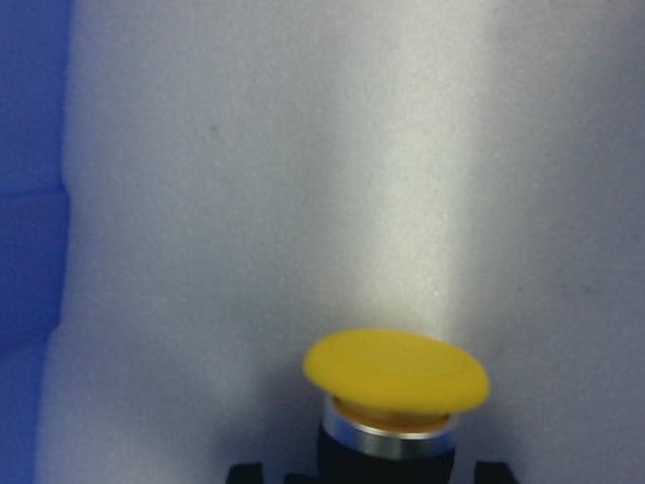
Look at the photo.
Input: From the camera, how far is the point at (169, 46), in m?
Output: About 0.16m from the camera.
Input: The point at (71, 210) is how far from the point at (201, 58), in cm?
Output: Around 5cm.
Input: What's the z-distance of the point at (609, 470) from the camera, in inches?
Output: Looks like 7in.
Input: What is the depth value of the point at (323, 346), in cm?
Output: Approximately 16cm.
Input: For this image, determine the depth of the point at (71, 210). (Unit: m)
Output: 0.16m from the camera.
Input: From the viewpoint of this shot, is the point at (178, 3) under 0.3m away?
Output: Yes
